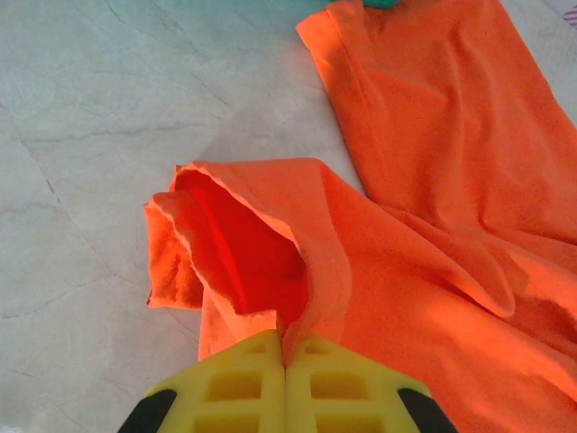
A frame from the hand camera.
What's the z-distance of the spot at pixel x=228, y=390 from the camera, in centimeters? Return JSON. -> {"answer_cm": 7.2}
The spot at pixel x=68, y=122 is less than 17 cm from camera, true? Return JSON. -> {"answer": false}
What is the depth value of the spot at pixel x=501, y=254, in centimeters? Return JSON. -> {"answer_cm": 31.3}
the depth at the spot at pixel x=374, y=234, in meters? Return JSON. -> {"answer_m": 0.259}
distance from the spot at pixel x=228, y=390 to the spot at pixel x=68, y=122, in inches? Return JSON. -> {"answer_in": 9.8}
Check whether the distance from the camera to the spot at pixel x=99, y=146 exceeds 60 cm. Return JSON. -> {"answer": false}
